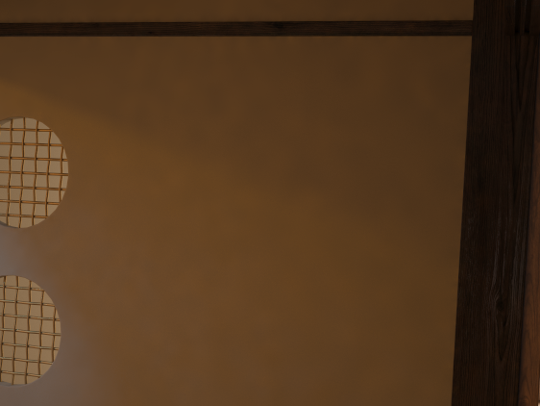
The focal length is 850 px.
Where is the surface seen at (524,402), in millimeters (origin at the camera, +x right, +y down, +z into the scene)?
(821, 644, 2708)

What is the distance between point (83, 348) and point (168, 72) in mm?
1057

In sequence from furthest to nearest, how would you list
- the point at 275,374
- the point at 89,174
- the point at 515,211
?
the point at 89,174 → the point at 275,374 → the point at 515,211

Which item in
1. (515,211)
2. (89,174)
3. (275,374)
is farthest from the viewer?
(89,174)

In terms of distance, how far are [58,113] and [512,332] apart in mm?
1805

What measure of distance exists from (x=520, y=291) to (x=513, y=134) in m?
0.51

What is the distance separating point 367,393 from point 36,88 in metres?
1.66

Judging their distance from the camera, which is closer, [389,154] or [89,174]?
[389,154]

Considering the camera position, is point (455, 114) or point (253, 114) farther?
point (253, 114)

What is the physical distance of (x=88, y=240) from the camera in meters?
3.15

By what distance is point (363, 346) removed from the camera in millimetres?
2860

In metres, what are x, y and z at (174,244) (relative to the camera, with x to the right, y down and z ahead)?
(-0.34, 0.15, 3.06)

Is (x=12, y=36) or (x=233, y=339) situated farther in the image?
(x=12, y=36)

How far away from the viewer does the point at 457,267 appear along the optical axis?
2.78 metres

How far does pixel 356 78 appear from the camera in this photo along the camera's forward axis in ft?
9.48

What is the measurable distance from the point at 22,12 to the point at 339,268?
1538 millimetres

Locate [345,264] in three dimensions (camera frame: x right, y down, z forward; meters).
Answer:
(0.26, 0.21, 2.88)

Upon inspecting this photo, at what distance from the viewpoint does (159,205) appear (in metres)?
3.08

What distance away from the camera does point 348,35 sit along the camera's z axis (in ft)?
9.50

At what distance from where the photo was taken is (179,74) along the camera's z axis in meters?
3.07

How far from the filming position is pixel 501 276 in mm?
2733

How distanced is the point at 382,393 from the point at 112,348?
1.00 metres

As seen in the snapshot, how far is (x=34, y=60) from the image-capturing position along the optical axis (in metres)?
3.23
